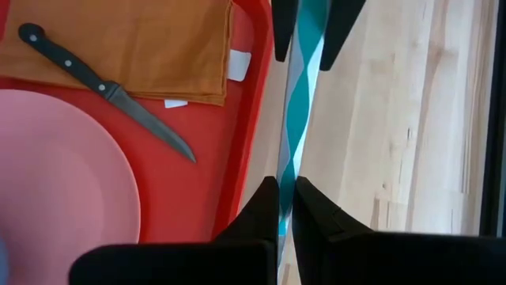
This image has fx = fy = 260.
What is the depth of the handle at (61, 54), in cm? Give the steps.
True span: about 10.8 cm
Edge pixels: (20, 25), (112, 91)
Span in pixels = sqrt((112 - 20)^2 + (91 - 25)^2) = 113 px
Depth = focal length * true span / span in pixels = 260 * 10.8 / 113 = 24.8 cm
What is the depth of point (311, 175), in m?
0.295
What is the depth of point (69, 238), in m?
0.252
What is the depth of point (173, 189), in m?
0.272
